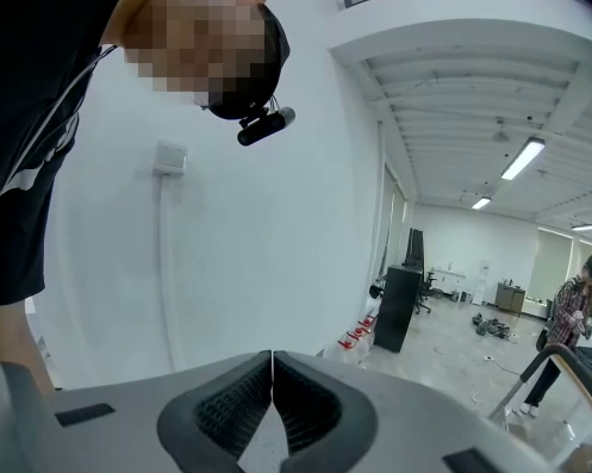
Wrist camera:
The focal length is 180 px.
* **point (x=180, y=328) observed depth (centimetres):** 44
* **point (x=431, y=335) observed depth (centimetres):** 226
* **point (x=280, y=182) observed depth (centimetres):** 73
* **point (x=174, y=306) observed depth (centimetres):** 43
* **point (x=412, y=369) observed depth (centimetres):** 150
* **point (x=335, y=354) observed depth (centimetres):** 124
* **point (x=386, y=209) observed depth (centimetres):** 301
